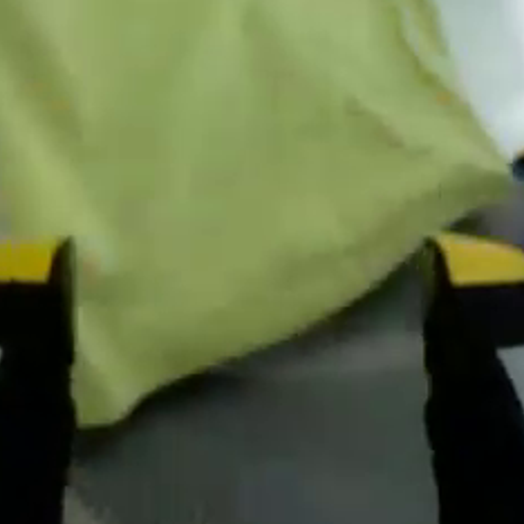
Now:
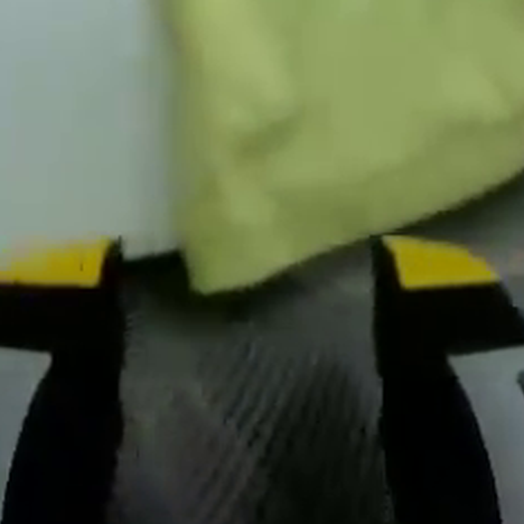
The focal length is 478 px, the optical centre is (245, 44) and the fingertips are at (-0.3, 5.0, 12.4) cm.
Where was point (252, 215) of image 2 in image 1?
[96, 357]
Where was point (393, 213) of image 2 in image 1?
[229, 349]
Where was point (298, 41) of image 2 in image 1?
[126, 204]
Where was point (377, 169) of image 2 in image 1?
[212, 310]
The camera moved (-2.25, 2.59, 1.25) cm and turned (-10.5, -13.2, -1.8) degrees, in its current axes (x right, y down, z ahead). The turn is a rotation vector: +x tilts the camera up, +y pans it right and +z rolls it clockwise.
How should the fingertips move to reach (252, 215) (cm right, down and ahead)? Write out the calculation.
Same point in image 1: (96, 357)
Lens distortion: too large to triangulate
Depth ~ 13.7 cm
Right of the camera ~ 0.2 cm
Down from the camera ~ 5.1 cm
Offset = (right, down, depth) - fingertips = (0.2, 5.1, 13.7) - (-0.3, 5.0, 12.4) = (0.5, 0.1, 1.3) cm
Would closing now pinch that exact spot? maybe
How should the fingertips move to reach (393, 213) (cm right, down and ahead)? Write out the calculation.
Same point in image 1: (229, 349)
Lens distortion: too large to triangulate
Depth ~ 16.5 cm
Right of the camera ~ 5.5 cm
Down from the camera ~ 6.3 cm
Offset = (right, down, depth) - fingertips = (5.5, 6.3, 16.5) - (-0.3, 5.0, 12.4) = (5.8, 1.3, 4.1) cm
Would closing now pinch that exact spot? no
